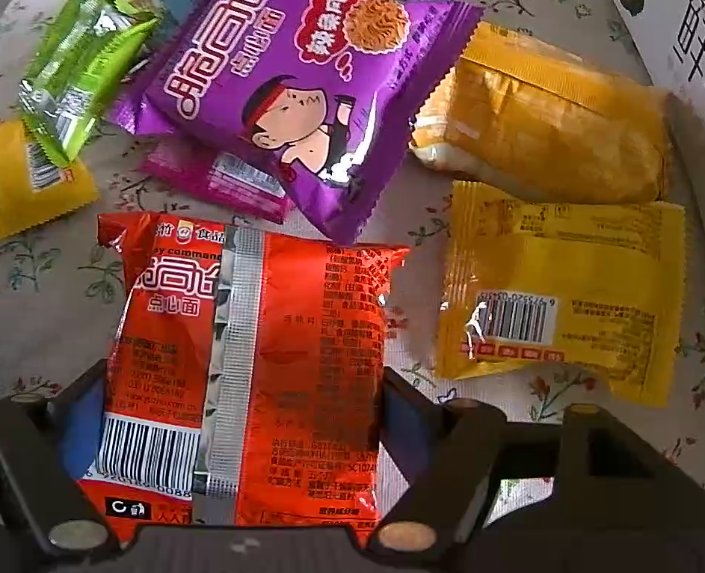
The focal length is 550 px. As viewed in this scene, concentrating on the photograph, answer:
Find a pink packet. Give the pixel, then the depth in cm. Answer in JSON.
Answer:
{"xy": [216, 176], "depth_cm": 21.5}

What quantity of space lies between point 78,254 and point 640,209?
0.221 metres

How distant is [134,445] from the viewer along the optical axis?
0.112 meters

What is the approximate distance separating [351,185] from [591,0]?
0.208 metres

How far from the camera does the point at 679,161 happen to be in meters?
0.211

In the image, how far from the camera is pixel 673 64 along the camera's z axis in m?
0.198

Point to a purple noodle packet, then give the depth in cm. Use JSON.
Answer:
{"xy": [298, 86], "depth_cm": 16.8}

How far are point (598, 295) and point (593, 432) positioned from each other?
93 mm

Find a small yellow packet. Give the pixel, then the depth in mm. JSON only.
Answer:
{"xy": [22, 183], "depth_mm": 217}

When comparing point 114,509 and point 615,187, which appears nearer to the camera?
point 114,509

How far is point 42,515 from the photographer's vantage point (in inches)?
2.18

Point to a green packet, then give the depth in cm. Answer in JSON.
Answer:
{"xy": [81, 63], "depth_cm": 20.1}

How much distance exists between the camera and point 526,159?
0.616ft

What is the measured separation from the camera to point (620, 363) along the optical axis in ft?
0.529

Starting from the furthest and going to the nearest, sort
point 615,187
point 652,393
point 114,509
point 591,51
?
point 591,51 → point 615,187 → point 652,393 → point 114,509

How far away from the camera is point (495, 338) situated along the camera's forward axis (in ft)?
0.566

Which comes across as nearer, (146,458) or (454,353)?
(146,458)

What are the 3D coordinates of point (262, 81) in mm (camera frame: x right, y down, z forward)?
(-28, -67, 171)

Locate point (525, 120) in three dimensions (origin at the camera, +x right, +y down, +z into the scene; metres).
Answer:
(0.062, -0.056, 0.181)

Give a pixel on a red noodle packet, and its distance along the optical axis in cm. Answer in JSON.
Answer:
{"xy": [253, 355], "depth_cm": 12.2}

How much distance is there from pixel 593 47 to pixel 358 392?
22.2 centimetres

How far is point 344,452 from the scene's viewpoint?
11.9 cm
